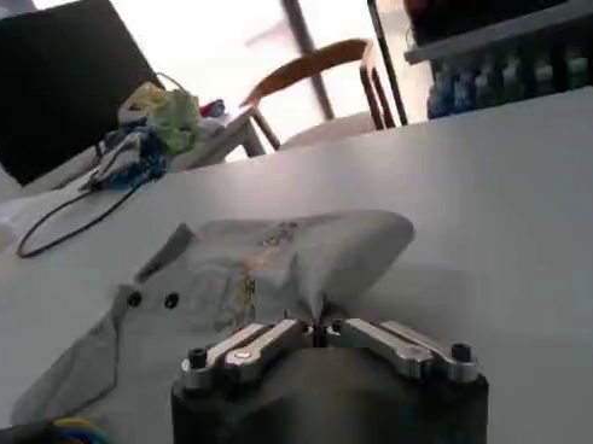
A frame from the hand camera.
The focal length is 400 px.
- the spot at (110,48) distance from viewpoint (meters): 1.14
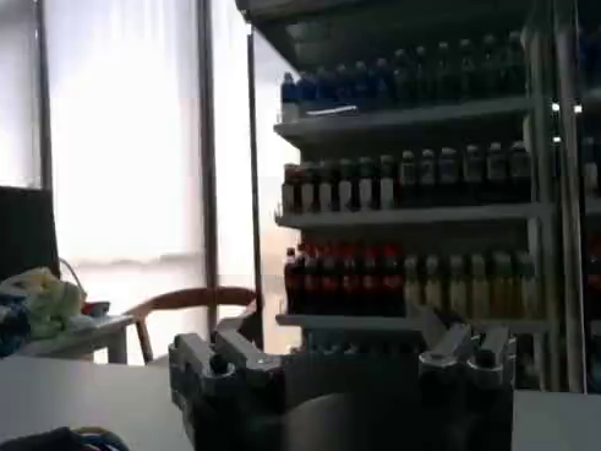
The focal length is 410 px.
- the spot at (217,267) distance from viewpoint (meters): 2.28
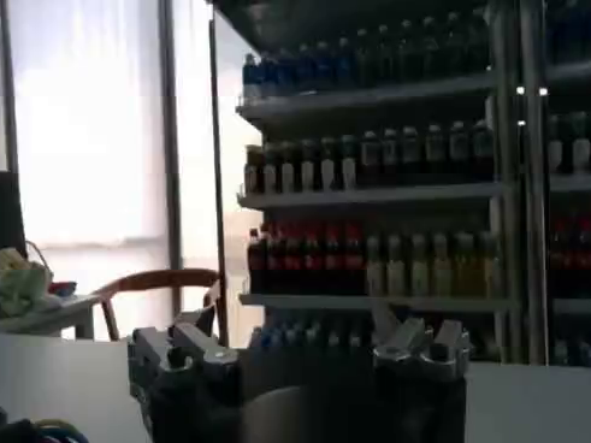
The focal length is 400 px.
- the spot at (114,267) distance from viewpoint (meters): 2.34
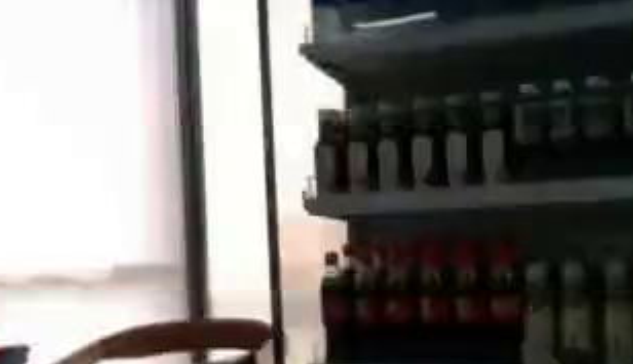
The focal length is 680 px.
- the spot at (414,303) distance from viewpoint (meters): 1.37
